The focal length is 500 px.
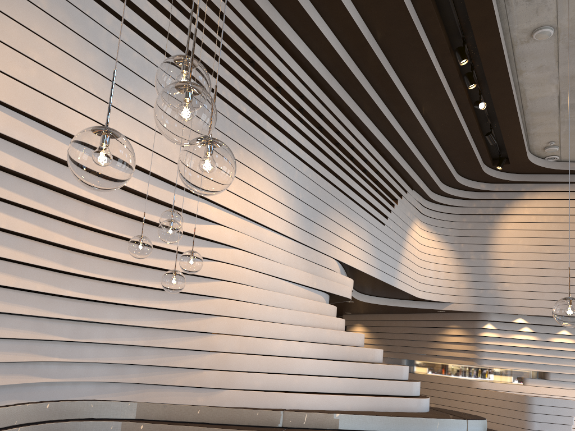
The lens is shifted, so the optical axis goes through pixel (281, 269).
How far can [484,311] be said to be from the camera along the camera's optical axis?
11490 millimetres

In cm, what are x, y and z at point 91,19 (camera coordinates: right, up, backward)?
(-138, 181, -359)

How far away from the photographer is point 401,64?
23.9 feet

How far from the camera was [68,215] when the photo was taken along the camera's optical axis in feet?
12.0

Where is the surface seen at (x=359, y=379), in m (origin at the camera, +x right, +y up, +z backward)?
(0.90, -1.27, -5.69)

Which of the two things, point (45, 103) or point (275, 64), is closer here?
point (45, 103)

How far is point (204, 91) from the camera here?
1301 mm

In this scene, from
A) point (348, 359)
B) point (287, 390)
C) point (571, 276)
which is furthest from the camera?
point (571, 276)

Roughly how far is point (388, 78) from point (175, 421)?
5.63m

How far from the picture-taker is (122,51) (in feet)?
12.6

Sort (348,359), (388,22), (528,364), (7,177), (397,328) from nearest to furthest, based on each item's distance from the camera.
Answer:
1. (7,177)
2. (348,359)
3. (388,22)
4. (528,364)
5. (397,328)

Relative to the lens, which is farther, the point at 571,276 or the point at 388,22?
the point at 571,276

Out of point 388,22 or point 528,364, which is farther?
point 528,364

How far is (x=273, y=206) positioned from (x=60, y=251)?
2633 millimetres

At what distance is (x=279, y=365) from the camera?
5271 mm

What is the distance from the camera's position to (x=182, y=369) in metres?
4.87

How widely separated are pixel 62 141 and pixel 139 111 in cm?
77

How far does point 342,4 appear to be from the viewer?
585cm

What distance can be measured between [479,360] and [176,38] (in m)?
10.5

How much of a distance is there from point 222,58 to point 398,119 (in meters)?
4.52

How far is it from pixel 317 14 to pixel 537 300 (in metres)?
8.39

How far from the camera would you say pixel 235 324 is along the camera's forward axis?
5088 mm

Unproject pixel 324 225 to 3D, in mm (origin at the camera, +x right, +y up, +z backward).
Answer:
(609, 611, -7002)
